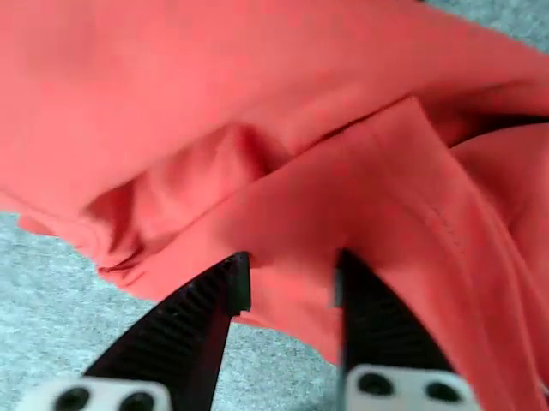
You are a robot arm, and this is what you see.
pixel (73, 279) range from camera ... 19 centimeters.
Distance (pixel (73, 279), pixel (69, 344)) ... 5 centimeters.
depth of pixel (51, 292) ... 19 centimeters.
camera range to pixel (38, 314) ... 20 centimeters.
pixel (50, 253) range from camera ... 18 centimeters.
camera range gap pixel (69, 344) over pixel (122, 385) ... 13 centimeters.
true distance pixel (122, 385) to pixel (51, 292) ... 14 centimeters.
